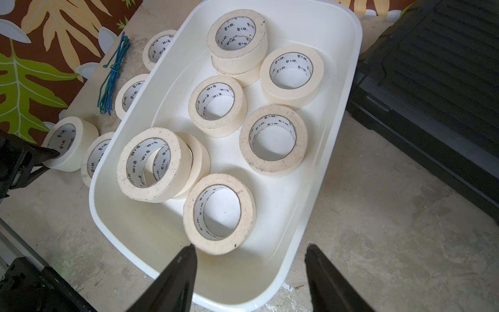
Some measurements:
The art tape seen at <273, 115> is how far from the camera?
31.2 centimetres
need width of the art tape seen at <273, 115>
11.4 centimetres
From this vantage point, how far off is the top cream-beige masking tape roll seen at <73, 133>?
41.4 centimetres
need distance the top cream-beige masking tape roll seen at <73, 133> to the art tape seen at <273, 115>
47.0 centimetres
